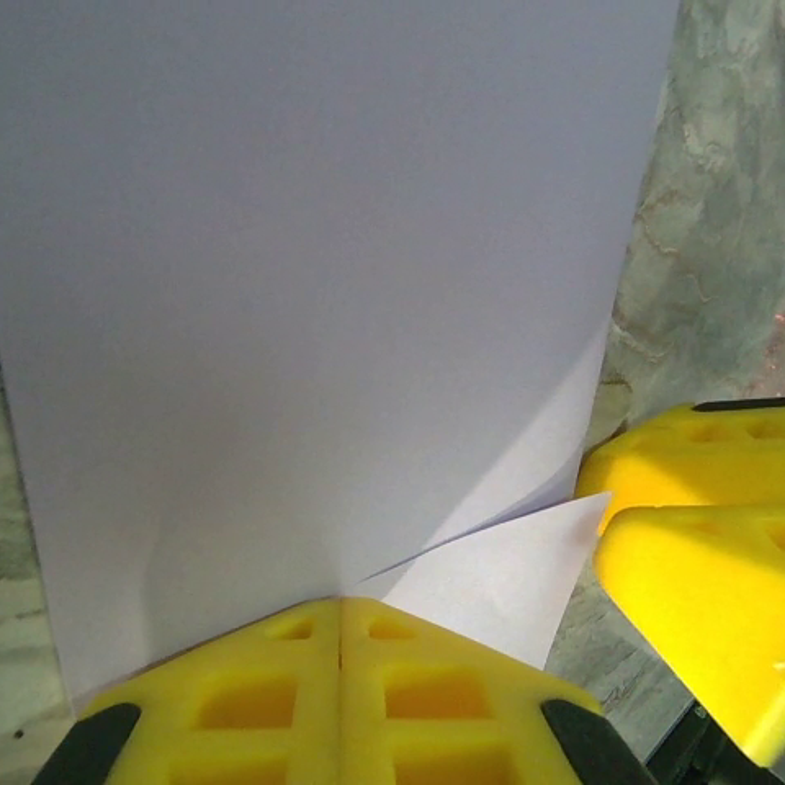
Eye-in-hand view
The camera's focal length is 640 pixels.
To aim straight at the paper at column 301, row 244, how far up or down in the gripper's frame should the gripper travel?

0.056 meters up.

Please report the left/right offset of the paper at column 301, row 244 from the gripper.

0.004 meters left.

